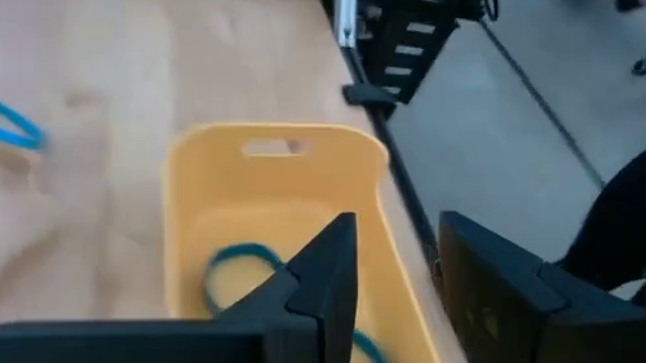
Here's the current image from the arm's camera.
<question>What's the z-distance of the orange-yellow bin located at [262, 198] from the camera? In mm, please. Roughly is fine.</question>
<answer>around 311 mm</answer>
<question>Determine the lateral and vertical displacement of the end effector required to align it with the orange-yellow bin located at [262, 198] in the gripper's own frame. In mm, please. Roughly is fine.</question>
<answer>80 mm to the left, then 83 mm down</answer>
